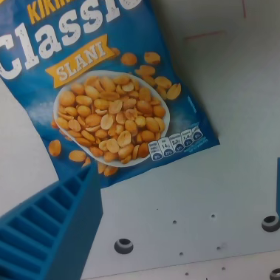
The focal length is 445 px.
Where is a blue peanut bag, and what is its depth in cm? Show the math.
Location: (86, 67)
Endpoints: (6, 84), (155, 18)
Size in the image = sqrt((155 - 6)^2 + (84 - 18)^2) = 163 px
True size ≈ 10.4 cm
Depth = focal length * true size / size in the image = 445 * 10.4 / 163 = 28.4 cm
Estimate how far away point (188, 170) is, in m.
0.325
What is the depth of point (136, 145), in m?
0.303
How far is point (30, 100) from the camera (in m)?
0.289
